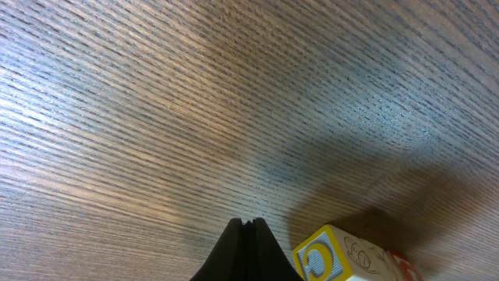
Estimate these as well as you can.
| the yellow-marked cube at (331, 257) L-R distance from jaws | right 4 centimetres |
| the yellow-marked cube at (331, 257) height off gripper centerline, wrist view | down 3 centimetres |
